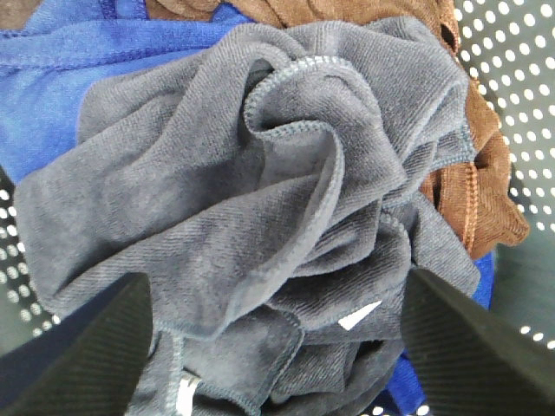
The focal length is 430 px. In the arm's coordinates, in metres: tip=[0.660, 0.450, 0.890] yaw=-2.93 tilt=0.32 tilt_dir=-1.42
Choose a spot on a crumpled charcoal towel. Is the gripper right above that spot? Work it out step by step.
Crumpled charcoal towel: at (261, 191)
Spot straight below the gripper: (273, 282)
Error right in the picture: about -0.004 m
Error up in the picture: about 0.028 m
Picture right, in the arm's axes = (cos(yaw), sin(yaw)) = (cos(-2.93), sin(-2.93)) = (-0.978, -0.210)
Picture up, in the arm's axes = (-sin(yaw), cos(yaw)) = (0.210, -0.978)
Move = error right * picture right + error up * picture up = -0.004 * (-0.978, -0.210) + 0.028 * (0.210, -0.978) = (0.010, -0.027) m
New position = tip + move = (0.660, 0.450) + (0.010, -0.027) = (0.670, 0.423) m
Length of the move = sqrt(0.010^2 + (-0.027)^2) = 0.029 m
Lined up (within 0.02 m)? 0.029 >= 0.02, so no
